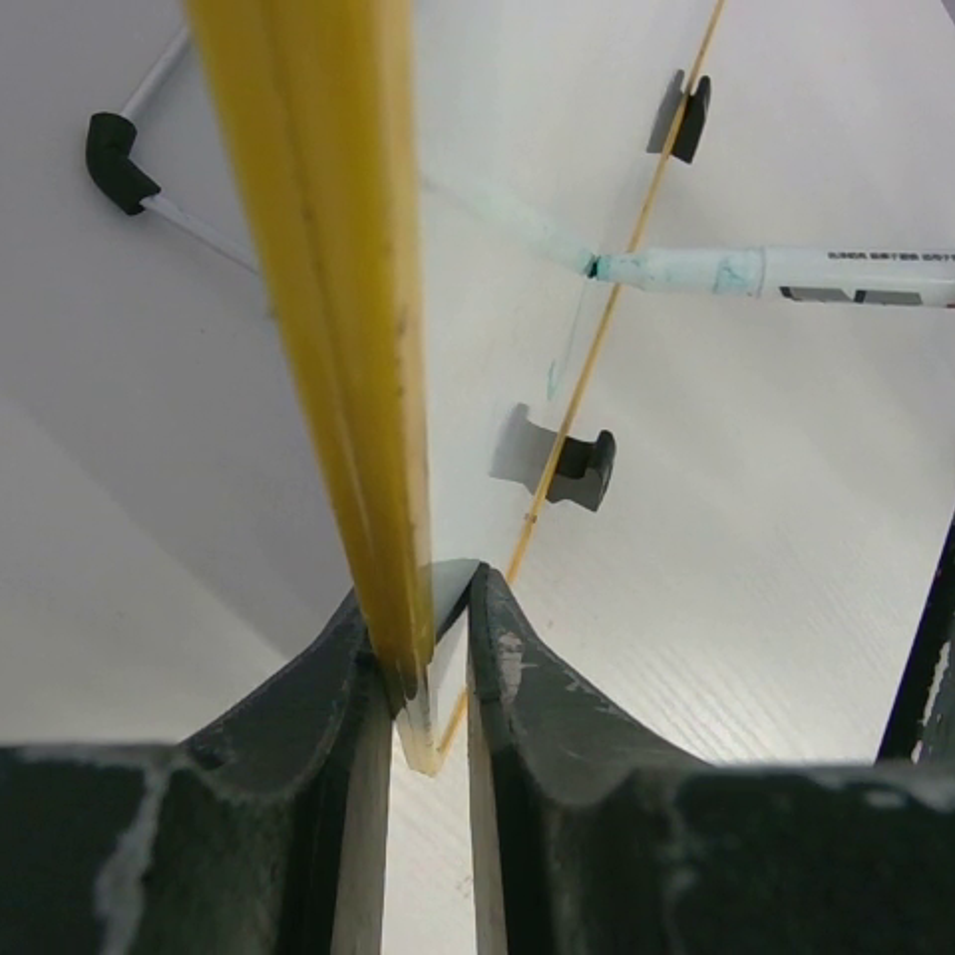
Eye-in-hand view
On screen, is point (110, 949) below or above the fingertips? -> below
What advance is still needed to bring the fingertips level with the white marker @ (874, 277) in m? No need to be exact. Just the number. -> 0.04
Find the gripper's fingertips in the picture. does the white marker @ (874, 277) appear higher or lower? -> higher
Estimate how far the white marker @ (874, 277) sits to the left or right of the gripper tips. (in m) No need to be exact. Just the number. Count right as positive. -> 0.08
